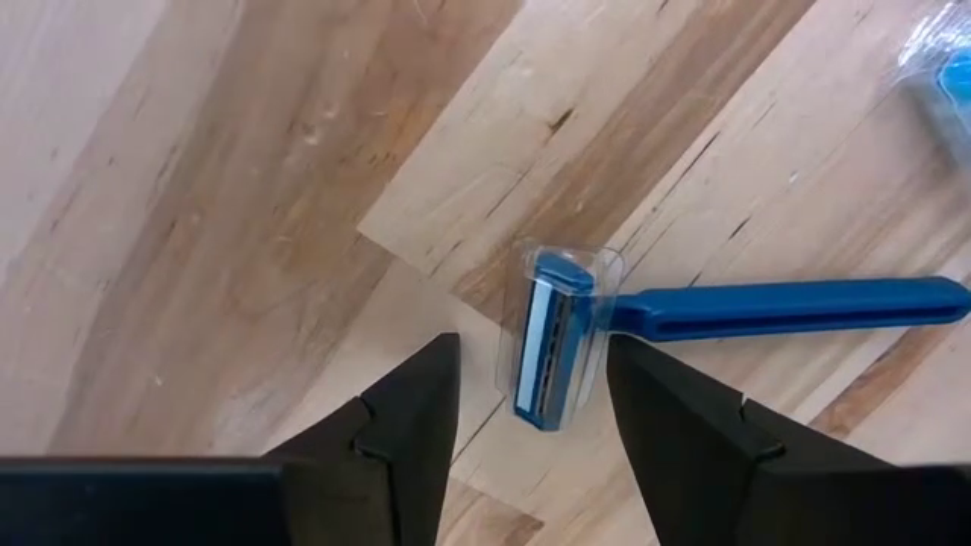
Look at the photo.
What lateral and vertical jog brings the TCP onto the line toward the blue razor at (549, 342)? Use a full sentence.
Lining the jaws up with the blue razor at (549, 342) requires a translation of 0.2 cm to the right and 1.1 cm up.
